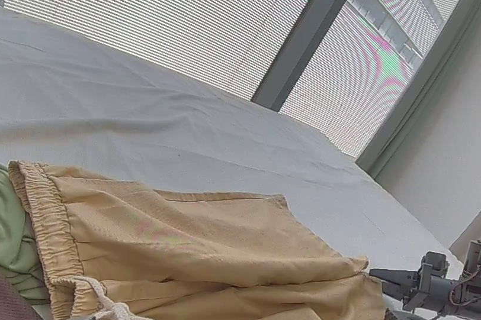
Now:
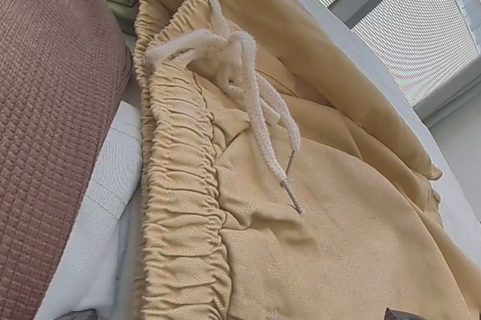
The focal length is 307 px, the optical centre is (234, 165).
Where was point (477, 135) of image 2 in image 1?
[430, 155]
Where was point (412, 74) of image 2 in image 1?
[351, 123]
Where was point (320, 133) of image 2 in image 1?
[217, 317]
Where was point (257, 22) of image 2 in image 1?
[138, 265]
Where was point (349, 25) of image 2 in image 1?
[280, 102]
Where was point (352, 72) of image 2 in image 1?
[230, 263]
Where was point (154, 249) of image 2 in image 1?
out of view
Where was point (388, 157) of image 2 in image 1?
[294, 295]
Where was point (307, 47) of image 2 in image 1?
[183, 266]
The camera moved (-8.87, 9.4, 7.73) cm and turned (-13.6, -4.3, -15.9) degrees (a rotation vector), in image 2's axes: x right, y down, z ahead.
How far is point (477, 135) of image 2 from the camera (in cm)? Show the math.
In image 1: (430, 155)
Lens distortion: too large to triangulate
Estimated depth ≈ 168.7 cm
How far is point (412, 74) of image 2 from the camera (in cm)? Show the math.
In image 1: (351, 123)
Lens distortion: too large to triangulate
Estimated depth ≈ 172.8 cm
